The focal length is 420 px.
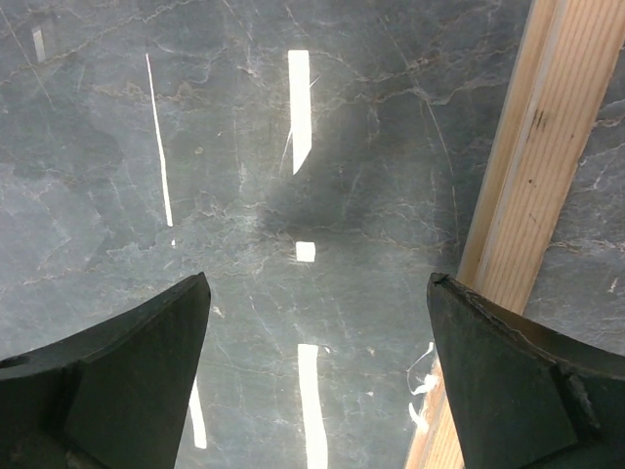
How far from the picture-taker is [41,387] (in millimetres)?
61

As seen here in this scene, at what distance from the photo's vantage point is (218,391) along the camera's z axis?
0.221 meters

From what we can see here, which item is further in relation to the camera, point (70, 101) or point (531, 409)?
point (70, 101)

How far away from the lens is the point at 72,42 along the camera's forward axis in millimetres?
163

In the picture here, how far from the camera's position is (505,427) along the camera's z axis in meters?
0.087

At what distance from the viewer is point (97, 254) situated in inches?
8.12

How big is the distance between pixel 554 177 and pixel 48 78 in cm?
19.2

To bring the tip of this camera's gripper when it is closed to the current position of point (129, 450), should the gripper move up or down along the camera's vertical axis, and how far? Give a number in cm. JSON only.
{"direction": "down", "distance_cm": 2.8}

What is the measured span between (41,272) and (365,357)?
6.85 inches

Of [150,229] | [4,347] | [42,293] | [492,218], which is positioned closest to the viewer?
[492,218]

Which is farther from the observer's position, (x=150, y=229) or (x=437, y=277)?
(x=150, y=229)

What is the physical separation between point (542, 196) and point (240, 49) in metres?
0.110

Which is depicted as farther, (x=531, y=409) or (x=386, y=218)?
(x=386, y=218)

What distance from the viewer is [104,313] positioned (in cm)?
22.2

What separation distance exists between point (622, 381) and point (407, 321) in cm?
11.8

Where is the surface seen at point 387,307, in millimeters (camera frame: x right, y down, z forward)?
(30, 29, 170)

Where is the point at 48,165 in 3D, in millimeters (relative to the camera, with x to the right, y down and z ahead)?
(-119, -31, 192)

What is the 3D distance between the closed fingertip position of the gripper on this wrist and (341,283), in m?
0.024

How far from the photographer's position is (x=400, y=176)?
0.147 metres

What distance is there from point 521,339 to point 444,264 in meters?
0.070

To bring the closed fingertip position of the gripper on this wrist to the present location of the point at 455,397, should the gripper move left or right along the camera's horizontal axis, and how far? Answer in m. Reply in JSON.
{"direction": "right", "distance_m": 0.039}

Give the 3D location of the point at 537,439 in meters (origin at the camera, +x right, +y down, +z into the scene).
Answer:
(0.040, 0.036, 0.074)

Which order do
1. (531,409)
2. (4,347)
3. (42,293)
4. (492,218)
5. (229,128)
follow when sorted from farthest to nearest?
(4,347)
(42,293)
(229,128)
(492,218)
(531,409)

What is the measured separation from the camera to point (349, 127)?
0.475 feet

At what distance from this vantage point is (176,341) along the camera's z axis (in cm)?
11.5

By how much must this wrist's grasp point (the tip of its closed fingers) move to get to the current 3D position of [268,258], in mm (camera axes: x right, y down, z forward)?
(-20, -7, 27)
